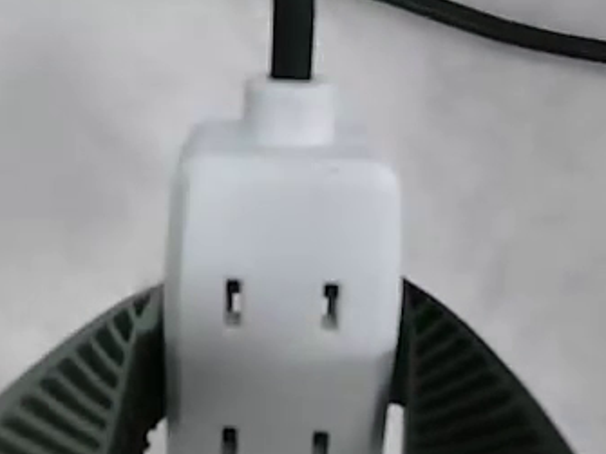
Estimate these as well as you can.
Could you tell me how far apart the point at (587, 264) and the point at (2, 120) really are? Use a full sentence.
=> Between the point at (587, 264) and the point at (2, 120), the distance is 5.1 in.
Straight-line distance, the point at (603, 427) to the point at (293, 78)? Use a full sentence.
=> A straight line from the point at (603, 427) to the point at (293, 78) would be 5.9 in long.
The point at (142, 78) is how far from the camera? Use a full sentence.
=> The point at (142, 78) has a depth from the camera of 6.1 in.
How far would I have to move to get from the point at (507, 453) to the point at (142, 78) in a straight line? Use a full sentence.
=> A string stretched from the point at (507, 453) to the point at (142, 78) would measure 3.7 in.
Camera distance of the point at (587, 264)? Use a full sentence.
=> Seen from the camera, the point at (587, 264) lies at a depth of 7.5 in.
